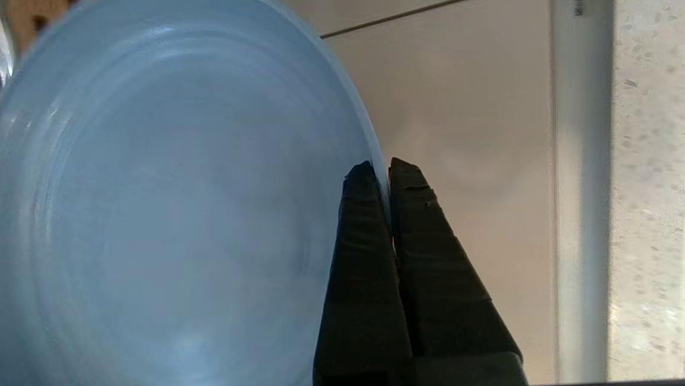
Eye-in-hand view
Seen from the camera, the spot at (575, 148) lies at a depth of 0.239 m.
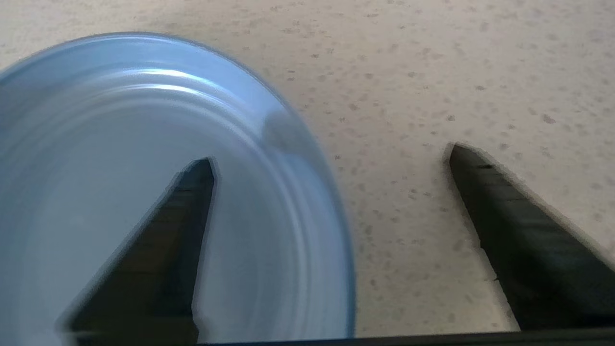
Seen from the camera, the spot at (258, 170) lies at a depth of 0.134 m.
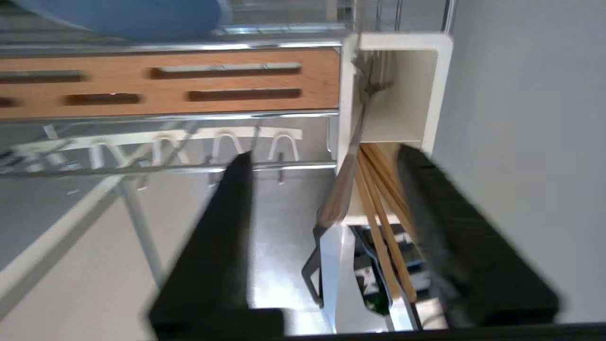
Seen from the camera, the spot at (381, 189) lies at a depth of 0.272 m.
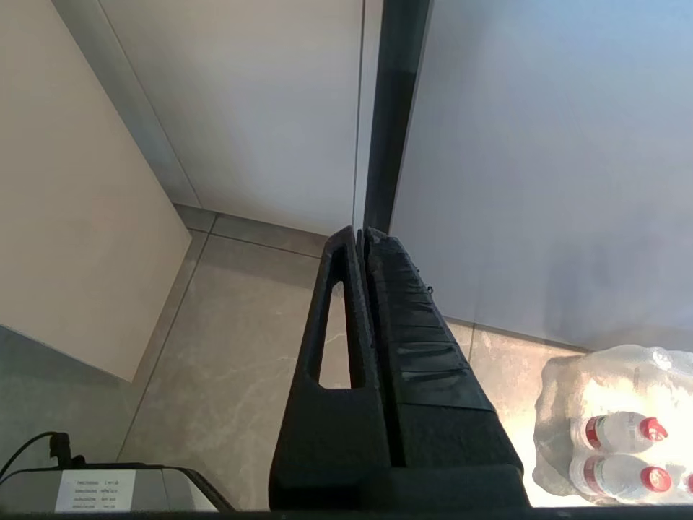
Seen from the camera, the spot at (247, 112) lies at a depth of 0.615 m.
